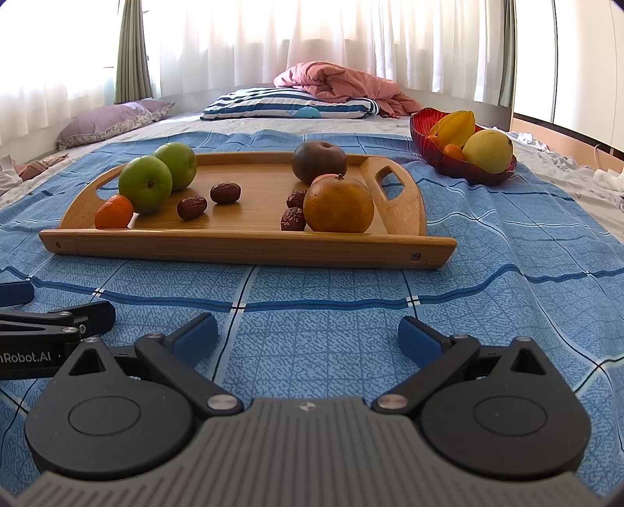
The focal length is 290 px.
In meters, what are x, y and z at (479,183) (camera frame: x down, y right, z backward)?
(-0.101, 0.265, -0.390)

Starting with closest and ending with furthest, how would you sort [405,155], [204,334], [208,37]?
[204,334], [405,155], [208,37]

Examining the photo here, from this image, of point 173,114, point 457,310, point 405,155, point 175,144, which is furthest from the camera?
point 173,114

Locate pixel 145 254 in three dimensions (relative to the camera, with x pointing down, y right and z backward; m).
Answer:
(0.005, -0.125, -0.198)

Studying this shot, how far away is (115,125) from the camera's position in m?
1.017

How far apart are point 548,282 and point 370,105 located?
993mm

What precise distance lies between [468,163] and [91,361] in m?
0.470

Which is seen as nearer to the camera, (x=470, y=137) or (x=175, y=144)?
(x=175, y=144)

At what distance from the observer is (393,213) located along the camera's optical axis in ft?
0.799

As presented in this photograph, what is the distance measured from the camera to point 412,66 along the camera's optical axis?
1.304 meters

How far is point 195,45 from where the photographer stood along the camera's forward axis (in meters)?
1.292

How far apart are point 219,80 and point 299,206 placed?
154.9 centimetres

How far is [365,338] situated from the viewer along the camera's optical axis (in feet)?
0.475

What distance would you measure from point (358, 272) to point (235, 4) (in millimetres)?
1720

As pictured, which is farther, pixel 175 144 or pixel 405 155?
pixel 405 155

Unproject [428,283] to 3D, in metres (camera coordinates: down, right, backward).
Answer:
(0.024, 0.081, -0.184)

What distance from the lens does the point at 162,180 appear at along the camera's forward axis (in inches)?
9.56

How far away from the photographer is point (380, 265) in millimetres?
197

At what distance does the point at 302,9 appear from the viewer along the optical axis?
1180mm

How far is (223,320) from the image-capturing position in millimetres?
154

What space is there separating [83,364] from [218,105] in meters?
1.215

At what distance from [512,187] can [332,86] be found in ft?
2.692

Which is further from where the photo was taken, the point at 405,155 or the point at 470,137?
the point at 405,155
